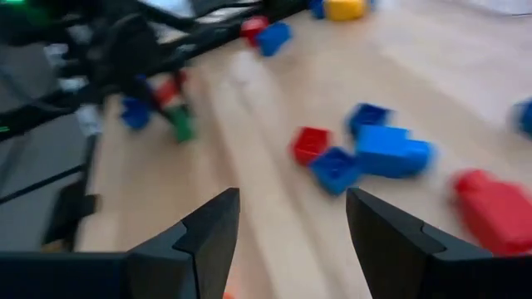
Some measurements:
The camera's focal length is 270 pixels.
In a top-to-bottom list of what's in the photo, would the small blue brick at (370,115) be placed after the blue block at (335,167)? No
Suppose the picture is drawn on a screen starting at its bottom row. Which shows up first, the blue block at (335,167) or the small blue brick at (370,115)? The blue block
